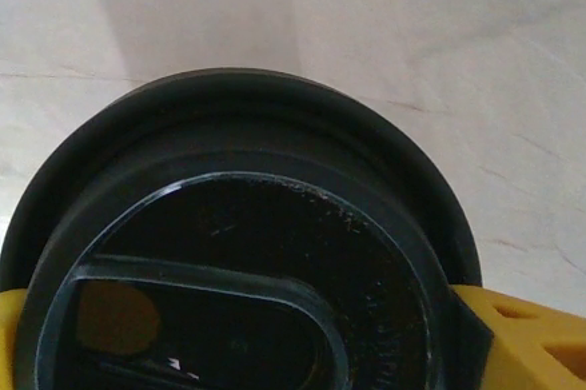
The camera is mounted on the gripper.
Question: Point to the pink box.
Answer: not in view

